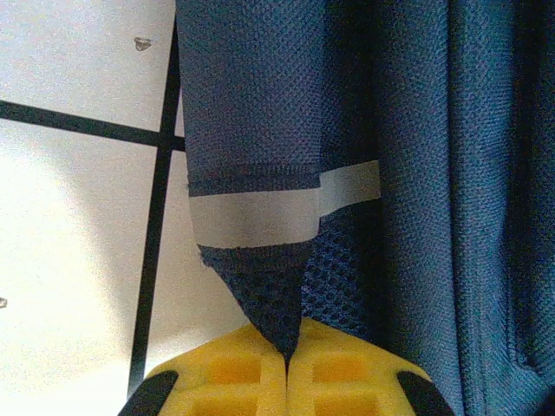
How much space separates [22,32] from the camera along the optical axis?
3.01 inches

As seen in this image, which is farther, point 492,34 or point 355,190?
point 355,190

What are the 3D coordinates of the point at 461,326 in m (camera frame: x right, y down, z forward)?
(0.044, 0.028, 0.081)

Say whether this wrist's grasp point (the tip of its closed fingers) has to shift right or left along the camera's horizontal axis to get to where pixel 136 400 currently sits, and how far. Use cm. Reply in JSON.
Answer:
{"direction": "left", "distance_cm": 2.4}

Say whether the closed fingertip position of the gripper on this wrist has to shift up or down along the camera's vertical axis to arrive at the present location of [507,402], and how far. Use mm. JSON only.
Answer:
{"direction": "down", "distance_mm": 20}

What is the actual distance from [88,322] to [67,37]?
70 mm

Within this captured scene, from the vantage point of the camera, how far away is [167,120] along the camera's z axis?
3.61 inches

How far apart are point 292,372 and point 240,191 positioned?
35mm

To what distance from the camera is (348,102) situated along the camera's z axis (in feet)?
0.295

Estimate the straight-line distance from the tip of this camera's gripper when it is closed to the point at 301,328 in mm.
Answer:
14

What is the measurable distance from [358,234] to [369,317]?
0.025 m

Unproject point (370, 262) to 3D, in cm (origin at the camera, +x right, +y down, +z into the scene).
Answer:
(2.7, 1.5, 9.8)

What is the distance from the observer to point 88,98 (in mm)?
83

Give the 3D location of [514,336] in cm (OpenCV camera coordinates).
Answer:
(6.3, 3.4, 9.0)

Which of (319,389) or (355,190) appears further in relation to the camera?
(355,190)

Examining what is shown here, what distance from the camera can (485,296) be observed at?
3.25 inches

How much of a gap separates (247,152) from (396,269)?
0.046 meters

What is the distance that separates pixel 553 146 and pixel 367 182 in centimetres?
4.2

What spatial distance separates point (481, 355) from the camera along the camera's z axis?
0.085 m

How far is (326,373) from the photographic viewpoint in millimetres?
72

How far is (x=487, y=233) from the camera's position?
0.078 meters

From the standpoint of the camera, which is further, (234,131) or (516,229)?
(516,229)

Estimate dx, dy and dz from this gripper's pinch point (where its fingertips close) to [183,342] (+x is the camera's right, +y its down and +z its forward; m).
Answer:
(-0.028, 0.004, 0.005)

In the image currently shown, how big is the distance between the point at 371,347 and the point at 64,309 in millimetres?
74

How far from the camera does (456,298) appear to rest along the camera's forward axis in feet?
0.263
